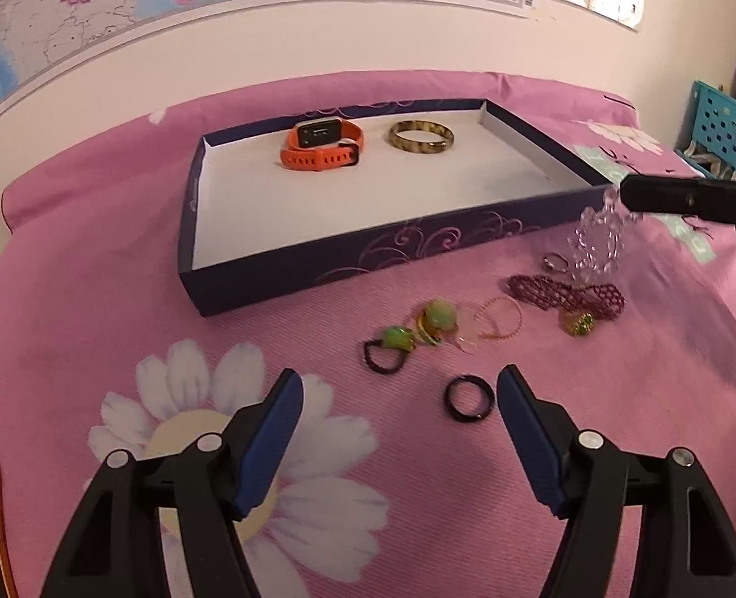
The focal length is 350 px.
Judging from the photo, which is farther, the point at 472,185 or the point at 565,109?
the point at 565,109

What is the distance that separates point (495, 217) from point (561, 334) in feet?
0.255

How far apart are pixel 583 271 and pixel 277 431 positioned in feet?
0.597

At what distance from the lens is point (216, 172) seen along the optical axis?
0.868 ft

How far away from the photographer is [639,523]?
90 millimetres

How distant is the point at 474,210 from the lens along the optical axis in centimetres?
17.8

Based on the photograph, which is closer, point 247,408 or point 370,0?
point 247,408

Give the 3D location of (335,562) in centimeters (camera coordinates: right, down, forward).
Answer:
(-1.4, 9.4, 9.7)

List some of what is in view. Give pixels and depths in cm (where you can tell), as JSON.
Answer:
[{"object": "watch", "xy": [321, 144]}, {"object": "tray", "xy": [340, 235], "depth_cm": 16.1}, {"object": "bangle", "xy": [421, 136]}, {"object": "bed", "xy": [87, 314]}]

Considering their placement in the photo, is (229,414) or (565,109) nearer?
(229,414)

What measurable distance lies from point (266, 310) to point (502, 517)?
0.144 metres

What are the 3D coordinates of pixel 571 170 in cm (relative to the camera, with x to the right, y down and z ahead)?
(17.3, -11.0, 24.3)

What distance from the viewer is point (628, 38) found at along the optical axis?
347 millimetres

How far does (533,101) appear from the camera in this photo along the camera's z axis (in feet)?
1.309

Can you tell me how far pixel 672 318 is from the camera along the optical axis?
0.160 meters

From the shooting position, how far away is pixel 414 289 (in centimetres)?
18.1

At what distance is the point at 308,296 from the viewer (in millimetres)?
178

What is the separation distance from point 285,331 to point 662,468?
0.159 metres
